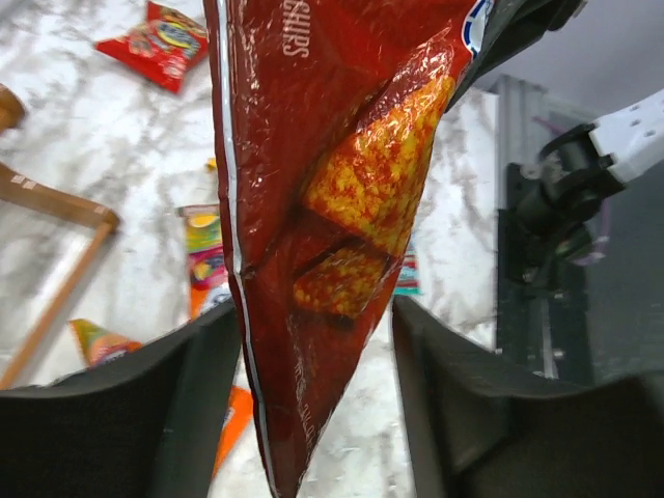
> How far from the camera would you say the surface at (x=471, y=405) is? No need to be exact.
6 centimeters.
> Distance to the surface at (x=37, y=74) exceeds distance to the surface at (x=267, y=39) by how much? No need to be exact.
42 centimeters.
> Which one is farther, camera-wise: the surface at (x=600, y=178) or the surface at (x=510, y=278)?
The surface at (x=510, y=278).
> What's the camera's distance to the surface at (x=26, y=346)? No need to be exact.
34 centimeters.
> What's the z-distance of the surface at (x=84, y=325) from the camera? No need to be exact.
34 centimeters.
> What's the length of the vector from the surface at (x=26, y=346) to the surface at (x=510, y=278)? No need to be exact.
52 centimeters.
